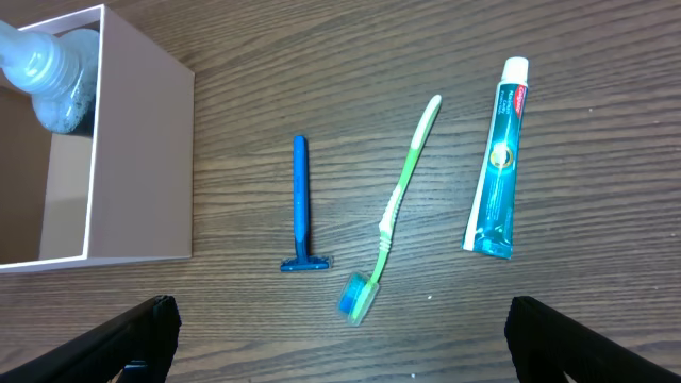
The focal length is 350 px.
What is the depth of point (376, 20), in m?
0.31
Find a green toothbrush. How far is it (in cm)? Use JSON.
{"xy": [360, 290], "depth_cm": 25.8}
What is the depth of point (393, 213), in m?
0.27
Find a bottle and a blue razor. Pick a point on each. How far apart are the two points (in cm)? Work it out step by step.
Bottle: pixel (48, 63), depth ≈ 22.4 cm
Blue razor: pixel (305, 262), depth ≈ 27.2 cm
Offset across the image ≈ 21.6 cm
Depth offset = 27.2 − 22.4 = 4.8 cm
Straight-line distance = √(offset across the image² + depth offset²) = √(21.6² + 4.8²) = 22.1 cm
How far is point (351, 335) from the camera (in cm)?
26.5
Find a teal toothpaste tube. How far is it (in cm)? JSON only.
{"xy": [487, 235], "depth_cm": 24.3}
